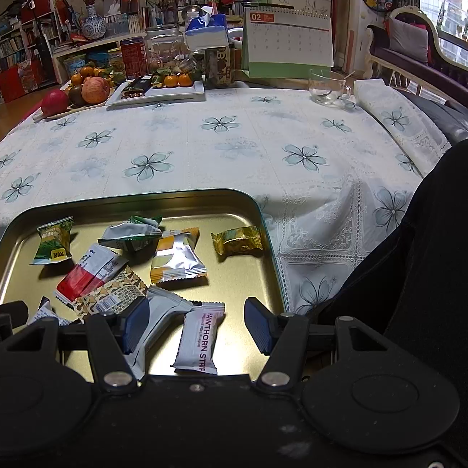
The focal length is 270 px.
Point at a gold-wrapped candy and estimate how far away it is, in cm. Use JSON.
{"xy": [242, 239], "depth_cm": 26.0}
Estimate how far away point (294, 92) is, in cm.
61.2
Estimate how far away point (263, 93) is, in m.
0.601
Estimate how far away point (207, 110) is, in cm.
53.3
